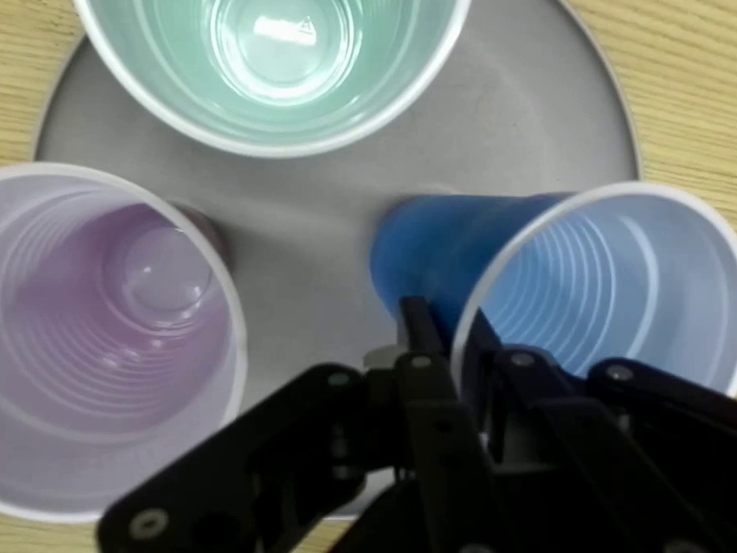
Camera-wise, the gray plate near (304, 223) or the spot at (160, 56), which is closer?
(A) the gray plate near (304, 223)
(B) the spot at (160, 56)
(B) the spot at (160, 56)
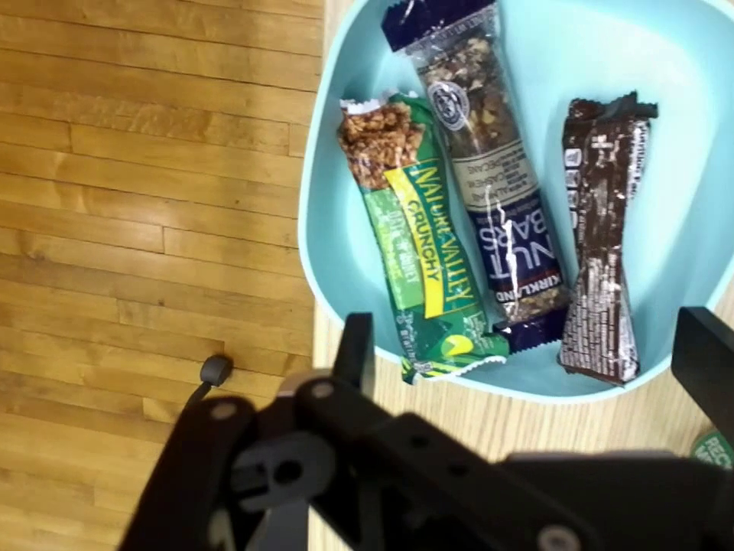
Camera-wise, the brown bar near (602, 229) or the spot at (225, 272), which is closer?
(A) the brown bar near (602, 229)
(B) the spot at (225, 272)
(A) the brown bar near (602, 229)
